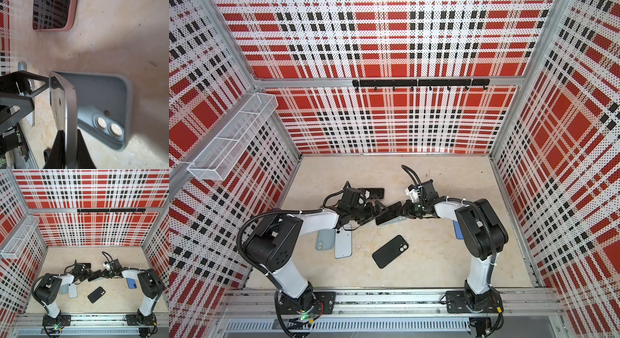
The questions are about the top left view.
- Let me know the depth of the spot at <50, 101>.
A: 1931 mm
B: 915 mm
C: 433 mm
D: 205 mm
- D
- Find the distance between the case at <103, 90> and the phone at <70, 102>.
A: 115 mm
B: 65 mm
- B
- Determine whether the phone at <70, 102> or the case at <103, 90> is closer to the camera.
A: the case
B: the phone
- B
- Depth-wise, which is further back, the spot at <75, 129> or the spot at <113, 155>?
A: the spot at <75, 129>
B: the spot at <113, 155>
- B
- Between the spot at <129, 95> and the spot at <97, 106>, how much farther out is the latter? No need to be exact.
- 24 mm.
